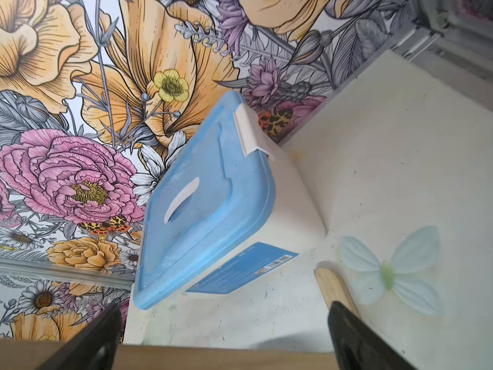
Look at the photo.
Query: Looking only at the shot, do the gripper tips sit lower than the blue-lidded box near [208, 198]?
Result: yes
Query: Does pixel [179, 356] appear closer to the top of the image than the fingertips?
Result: no
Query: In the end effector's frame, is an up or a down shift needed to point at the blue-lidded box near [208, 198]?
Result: down
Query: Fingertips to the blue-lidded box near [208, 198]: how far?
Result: 19.5 cm
